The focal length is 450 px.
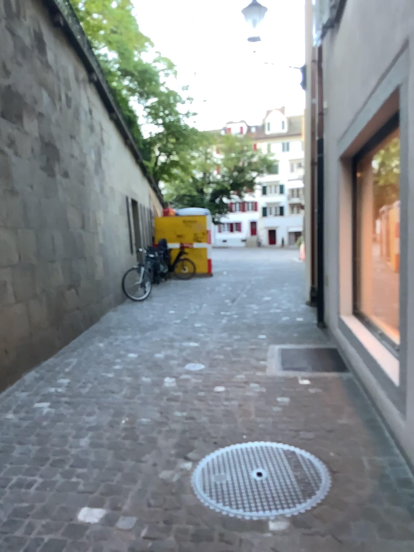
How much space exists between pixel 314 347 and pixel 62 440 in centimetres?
295

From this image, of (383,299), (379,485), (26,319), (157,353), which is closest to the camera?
(379,485)

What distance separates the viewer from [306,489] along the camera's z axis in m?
2.23

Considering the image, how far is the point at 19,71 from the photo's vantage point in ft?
14.4

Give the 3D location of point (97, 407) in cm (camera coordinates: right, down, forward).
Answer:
(-80, 102, 335)

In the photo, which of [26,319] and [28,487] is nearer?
[28,487]

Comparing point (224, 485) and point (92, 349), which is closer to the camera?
point (224, 485)

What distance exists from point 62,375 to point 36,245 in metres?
1.38

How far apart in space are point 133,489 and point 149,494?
90 mm

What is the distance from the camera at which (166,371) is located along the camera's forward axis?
422cm

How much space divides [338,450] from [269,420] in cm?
58

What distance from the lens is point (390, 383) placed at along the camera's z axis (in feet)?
9.50

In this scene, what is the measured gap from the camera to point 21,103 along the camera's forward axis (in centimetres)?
440

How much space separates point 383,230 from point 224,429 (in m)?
1.99

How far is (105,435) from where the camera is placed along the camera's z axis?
290cm

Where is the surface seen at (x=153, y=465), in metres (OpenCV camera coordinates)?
(-0.30, 1.09, 2.54)

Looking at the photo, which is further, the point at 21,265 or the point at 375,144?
the point at 21,265

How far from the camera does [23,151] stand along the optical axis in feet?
14.5

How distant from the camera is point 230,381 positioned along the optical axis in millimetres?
3898

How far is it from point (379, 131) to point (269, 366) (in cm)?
225

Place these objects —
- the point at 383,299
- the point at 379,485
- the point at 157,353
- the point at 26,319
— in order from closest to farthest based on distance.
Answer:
the point at 379,485
the point at 383,299
the point at 26,319
the point at 157,353

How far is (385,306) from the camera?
3.55 metres

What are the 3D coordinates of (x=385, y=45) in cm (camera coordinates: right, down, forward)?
(106, -132, 268)
